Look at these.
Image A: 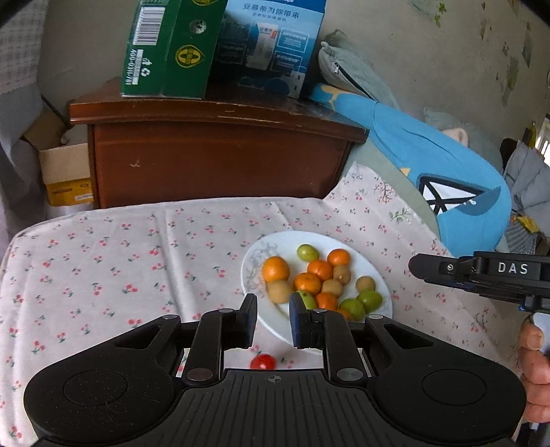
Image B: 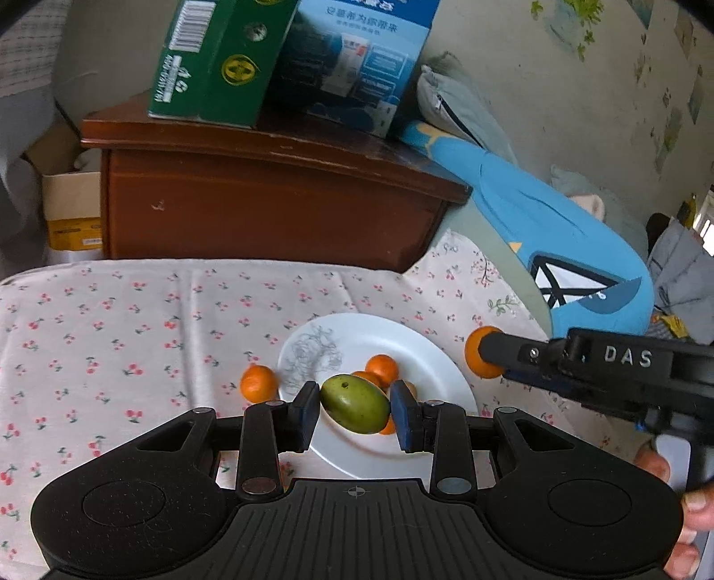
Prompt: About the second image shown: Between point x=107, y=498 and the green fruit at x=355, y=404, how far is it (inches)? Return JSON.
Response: {"value_in": 4.1}

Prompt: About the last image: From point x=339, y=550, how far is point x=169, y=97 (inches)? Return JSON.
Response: {"value_in": 13.6}

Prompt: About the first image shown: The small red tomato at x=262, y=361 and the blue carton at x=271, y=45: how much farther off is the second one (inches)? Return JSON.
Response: {"value_in": 9.4}

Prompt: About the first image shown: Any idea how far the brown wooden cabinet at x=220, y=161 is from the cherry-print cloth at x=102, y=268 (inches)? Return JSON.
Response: {"value_in": 9.0}

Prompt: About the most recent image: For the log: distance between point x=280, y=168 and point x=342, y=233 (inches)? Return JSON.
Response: {"value_in": 4.9}

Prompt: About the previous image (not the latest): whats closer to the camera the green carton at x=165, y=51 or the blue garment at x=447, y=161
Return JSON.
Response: {"value": "green carton"}

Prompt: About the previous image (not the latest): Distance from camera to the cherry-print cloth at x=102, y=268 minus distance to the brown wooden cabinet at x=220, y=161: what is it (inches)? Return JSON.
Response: {"value_in": -4.7}

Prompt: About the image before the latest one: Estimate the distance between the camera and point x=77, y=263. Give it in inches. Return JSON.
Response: {"value_in": 9.6}

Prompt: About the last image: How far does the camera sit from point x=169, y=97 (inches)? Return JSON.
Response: {"value_in": 8.9}

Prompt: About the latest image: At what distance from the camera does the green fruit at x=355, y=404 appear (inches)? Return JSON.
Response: {"value_in": 5.3}

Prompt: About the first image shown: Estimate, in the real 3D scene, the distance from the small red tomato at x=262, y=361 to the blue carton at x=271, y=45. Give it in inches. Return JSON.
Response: {"value_in": 23.1}

